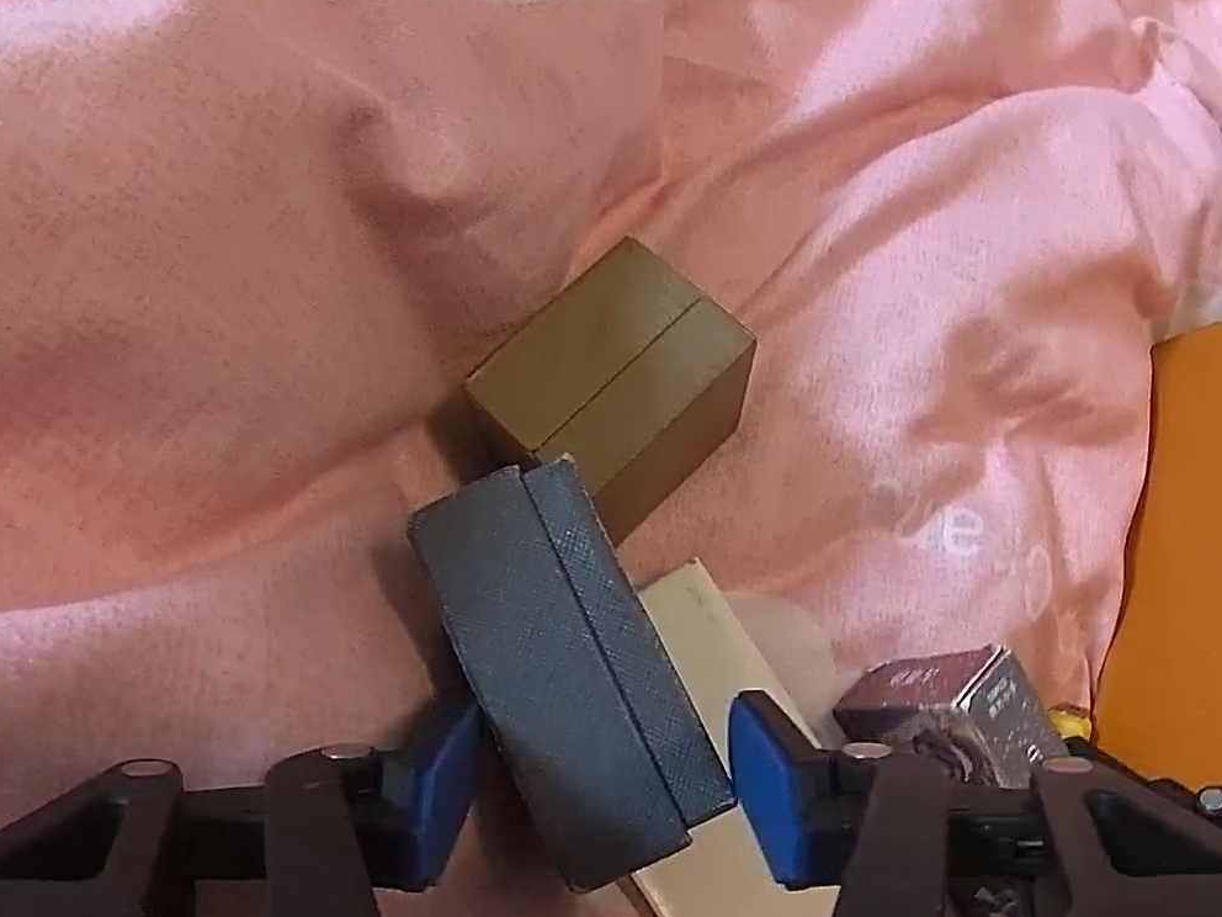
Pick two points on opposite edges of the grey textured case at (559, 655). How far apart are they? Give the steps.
Physical size ≈ 7.1 cm
Opposite edges: (475, 485), (661, 859)
Size in pixels = √((661 - 475)² + (859 - 485)²) = 418 px
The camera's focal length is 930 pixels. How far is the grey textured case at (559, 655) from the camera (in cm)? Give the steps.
Distance from the camera = focal length · physical size / size in pixels = 930 · 7.1 / 418 = 15.8 cm
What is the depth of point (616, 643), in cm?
14.7
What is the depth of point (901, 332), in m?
0.27
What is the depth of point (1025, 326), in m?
0.28
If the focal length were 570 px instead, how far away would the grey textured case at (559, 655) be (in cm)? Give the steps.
Distance from the camera = focal length · physical size / size in pixels = 570 · 7.1 / 418 = 9.7 cm
